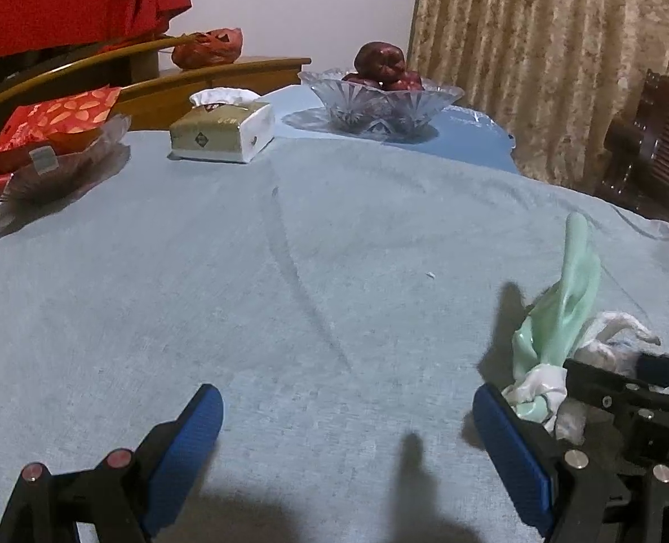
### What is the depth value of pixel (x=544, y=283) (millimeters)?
233 mm

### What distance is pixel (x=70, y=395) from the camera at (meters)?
0.14 m

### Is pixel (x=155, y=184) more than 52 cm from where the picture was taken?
no

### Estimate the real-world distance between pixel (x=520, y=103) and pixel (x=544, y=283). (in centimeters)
203 cm

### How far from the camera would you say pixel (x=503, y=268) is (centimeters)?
24 cm

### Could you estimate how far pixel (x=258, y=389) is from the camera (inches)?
6 in

